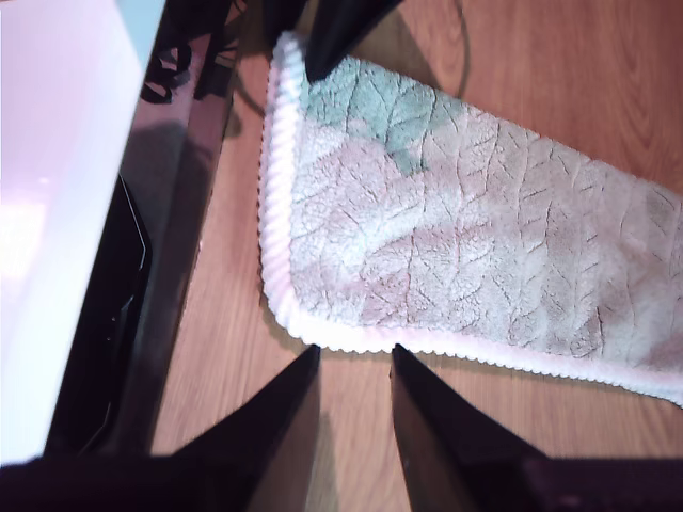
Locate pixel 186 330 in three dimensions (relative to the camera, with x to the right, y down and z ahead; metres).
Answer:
(-0.061, 0.027, 0.181)

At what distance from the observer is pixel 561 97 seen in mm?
321

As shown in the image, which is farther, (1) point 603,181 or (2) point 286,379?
(1) point 603,181

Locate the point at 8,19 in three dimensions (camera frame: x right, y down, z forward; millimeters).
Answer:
(-126, -89, 177)

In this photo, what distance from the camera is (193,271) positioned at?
0.187 meters

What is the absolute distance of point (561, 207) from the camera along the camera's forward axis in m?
0.283

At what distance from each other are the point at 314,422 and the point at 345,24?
14.7 centimetres

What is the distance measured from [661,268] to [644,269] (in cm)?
1.9

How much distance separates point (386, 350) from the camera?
20.0 centimetres

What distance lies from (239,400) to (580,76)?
1.015ft

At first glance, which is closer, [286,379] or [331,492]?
[286,379]

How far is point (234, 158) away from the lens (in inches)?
8.09

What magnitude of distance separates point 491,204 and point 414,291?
7.3 centimetres

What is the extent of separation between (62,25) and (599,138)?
0.313m

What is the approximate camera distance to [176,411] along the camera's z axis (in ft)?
0.566

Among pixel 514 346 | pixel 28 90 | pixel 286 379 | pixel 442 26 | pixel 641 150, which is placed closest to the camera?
pixel 286 379

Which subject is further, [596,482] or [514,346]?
[514,346]

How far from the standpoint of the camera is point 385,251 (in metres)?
0.215

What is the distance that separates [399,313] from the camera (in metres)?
0.209

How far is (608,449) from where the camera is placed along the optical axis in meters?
0.262

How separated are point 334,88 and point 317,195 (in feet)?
0.181

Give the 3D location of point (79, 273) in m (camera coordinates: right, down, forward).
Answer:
(-0.094, 0.005, 0.171)

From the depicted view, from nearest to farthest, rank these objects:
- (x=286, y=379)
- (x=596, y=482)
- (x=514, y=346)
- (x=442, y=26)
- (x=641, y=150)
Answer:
(x=596, y=482)
(x=286, y=379)
(x=514, y=346)
(x=442, y=26)
(x=641, y=150)
